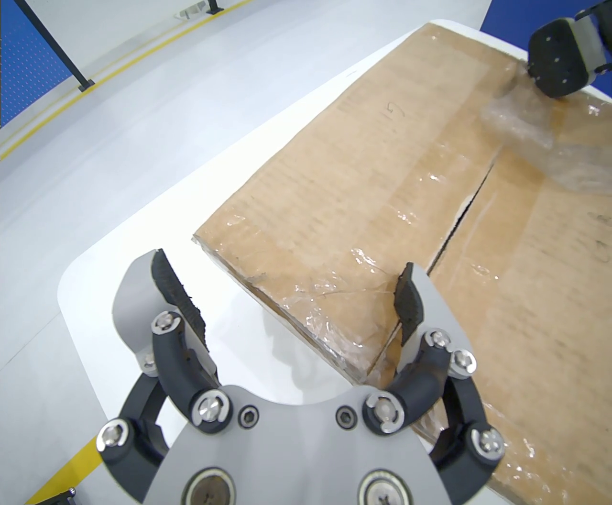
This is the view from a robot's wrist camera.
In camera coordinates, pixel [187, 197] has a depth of 34.9cm.
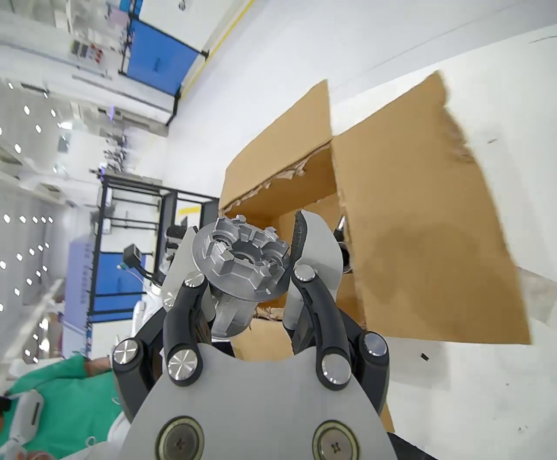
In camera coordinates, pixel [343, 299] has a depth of 39.2cm.
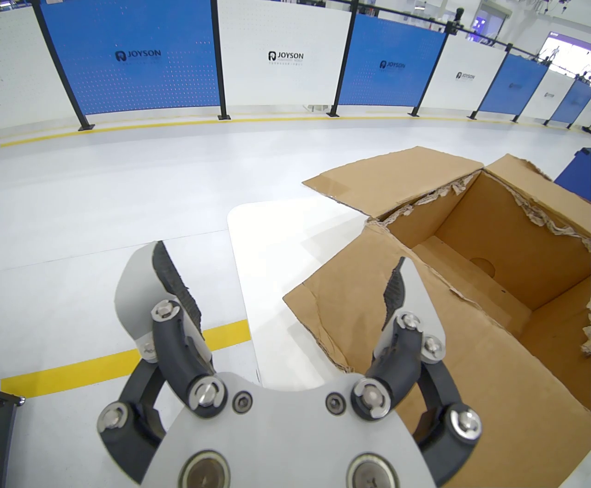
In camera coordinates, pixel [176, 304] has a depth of 8.2cm.
